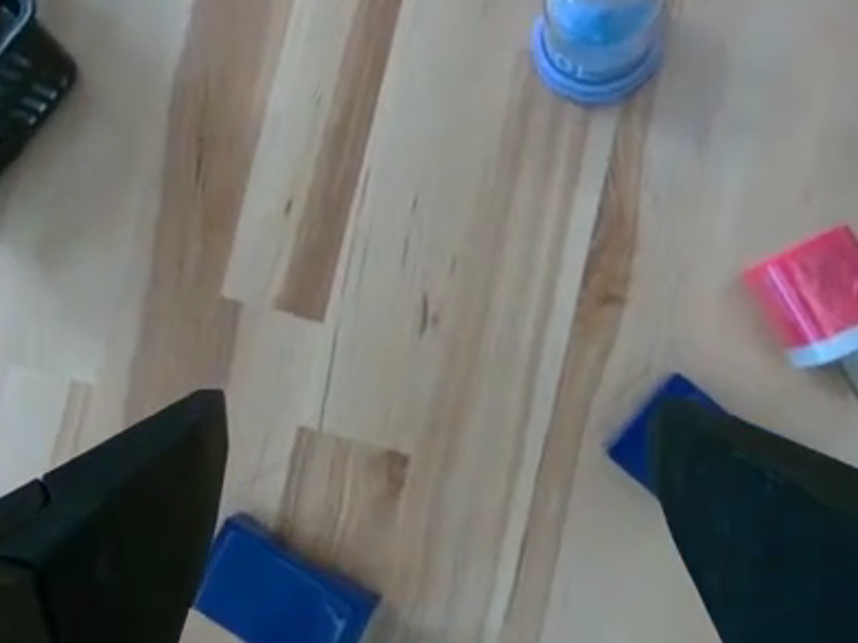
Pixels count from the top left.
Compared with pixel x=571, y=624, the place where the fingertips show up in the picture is higher.
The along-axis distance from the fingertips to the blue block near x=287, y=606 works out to 9.9 centimetres.
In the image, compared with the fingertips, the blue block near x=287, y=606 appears lower.
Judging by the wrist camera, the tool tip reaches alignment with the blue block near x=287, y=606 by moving down.
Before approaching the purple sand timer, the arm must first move 6.1 centimetres to the right and 6.2 centimetres up.
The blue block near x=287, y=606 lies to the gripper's left.
